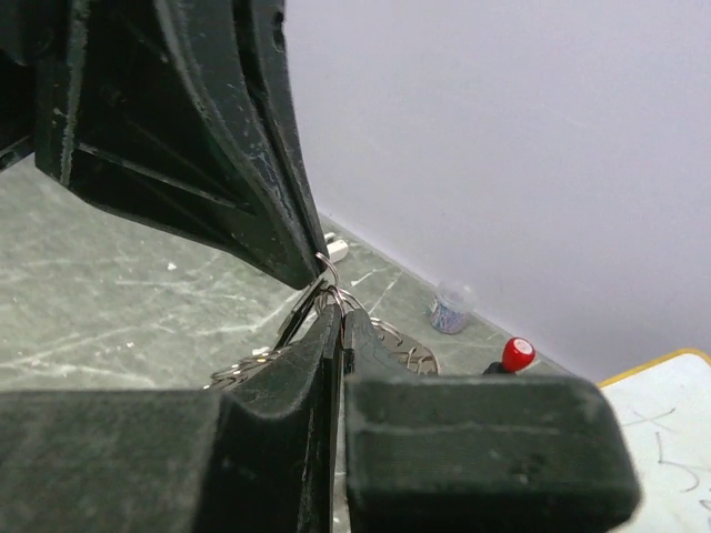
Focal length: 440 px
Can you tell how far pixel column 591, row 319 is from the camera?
23.6 in
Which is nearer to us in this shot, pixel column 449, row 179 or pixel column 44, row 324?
pixel column 44, row 324
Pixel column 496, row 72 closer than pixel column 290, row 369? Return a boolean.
false
